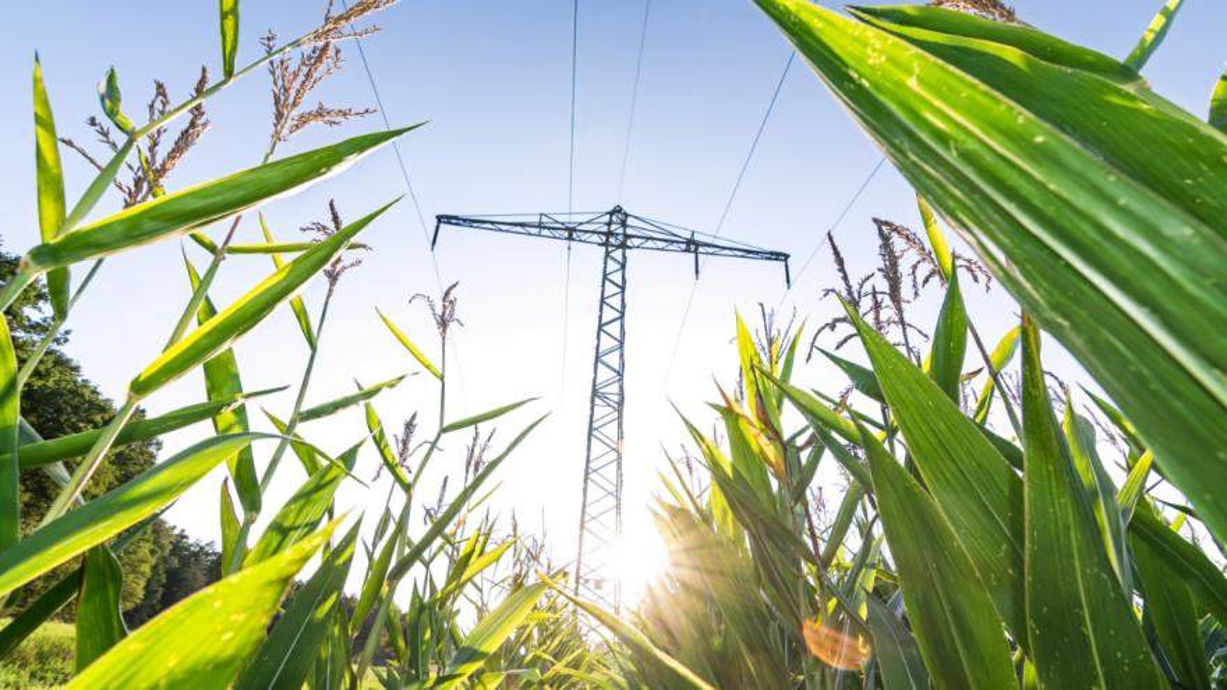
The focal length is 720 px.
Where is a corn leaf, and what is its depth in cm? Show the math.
Pixel: (202, 202)
Endpoints: (29, 264), (406, 130)
Span in the image = √((406 − 29)² + (264 − 130)²) = 400 px
Actual span ≈ 48.3 cm
Depth = focal length × actual span / span in the image = 720 × 48.3 / 400 = 86.9 cm
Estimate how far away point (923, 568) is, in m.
0.771
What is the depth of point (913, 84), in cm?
43.8
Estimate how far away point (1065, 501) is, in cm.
62.0
